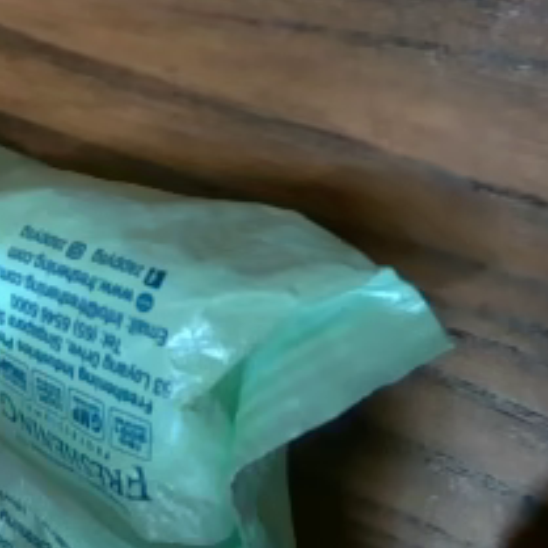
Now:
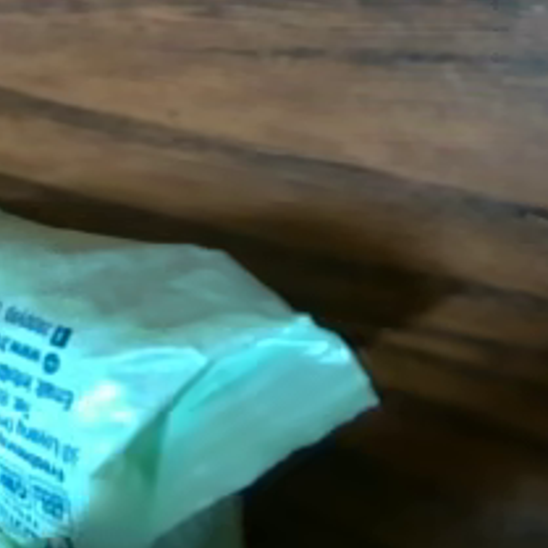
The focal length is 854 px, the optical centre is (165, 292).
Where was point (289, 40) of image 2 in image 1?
[291, 15]
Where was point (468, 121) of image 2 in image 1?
[441, 104]
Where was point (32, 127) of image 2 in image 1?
[29, 67]
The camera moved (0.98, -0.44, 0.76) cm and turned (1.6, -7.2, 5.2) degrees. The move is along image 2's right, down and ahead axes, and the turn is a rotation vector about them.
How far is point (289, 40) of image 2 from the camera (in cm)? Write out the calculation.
Match in image 1: (291, 15)
Lens distortion: small
With the camera's turn undone = (291, 15) rotated by (-1.6, 7.2, -5.2) degrees = (376, 19)
Shift in x = 376 - 289 = 87 px
Pixels from centre = 376 - 165 = 211 px
Depth = (focal length * move right - pixels from centre * move ahead) / shift = (854 * 0.98 - 211 * 0.76) / 87 = (836.92 - 160.36) / 87 = 676.56 / 87 = 7.8 cm
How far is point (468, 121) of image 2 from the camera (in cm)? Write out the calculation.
Match in image 1: (441, 104)
Lens distortion: small
With the camera's turn undone = (441, 104) rotated by (-1.6, 7.2, -5.2) degrees = (545, 90)
Shift in x = 545 - 468 = 77 px
Pixels from centre = 545 - 165 = 380 px
Depth = (focal length * move right - pixels from centre * move ahead) / shift = (854 * 0.98 - 380 * 0.76) / 77 = (836.92 - 288.8) / 77 = 548.12 / 77 = 7.1 cm
